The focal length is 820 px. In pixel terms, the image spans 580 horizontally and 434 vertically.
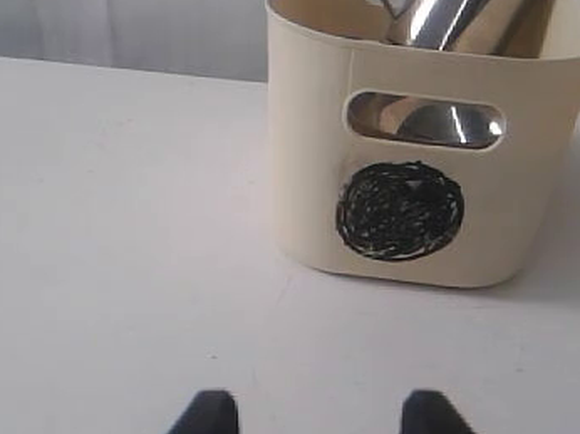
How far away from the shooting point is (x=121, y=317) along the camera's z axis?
0.43 meters

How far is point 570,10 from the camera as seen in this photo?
0.50 metres

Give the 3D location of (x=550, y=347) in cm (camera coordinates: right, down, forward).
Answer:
(13.7, 6.9, 43.2)

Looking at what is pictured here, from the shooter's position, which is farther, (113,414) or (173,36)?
(173,36)

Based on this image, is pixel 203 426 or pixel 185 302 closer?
pixel 203 426

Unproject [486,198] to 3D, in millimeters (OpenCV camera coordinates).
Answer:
(103, -10, 430)

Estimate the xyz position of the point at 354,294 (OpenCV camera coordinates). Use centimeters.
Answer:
(3.6, 4.3, 46.1)

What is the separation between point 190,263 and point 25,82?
30.4 centimetres

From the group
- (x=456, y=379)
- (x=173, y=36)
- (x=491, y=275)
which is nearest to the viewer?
(x=456, y=379)

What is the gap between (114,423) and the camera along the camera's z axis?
362mm

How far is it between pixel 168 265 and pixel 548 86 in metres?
0.23

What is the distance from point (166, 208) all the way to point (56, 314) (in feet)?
0.41

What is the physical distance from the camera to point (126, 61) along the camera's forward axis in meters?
0.78

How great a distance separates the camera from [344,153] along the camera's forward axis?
0.42 m

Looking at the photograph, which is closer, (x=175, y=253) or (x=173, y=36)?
(x=175, y=253)

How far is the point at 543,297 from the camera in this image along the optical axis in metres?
0.47

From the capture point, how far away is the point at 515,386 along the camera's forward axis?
1.323ft

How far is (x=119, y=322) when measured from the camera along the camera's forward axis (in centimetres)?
42.3

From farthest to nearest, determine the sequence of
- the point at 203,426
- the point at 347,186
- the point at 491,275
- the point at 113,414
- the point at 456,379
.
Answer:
the point at 491,275 > the point at 347,186 > the point at 456,379 > the point at 113,414 > the point at 203,426

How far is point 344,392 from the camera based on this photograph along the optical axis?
38.9cm

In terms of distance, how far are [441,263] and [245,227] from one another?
0.13m

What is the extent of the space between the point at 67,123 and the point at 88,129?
18 millimetres

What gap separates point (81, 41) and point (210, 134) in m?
0.22
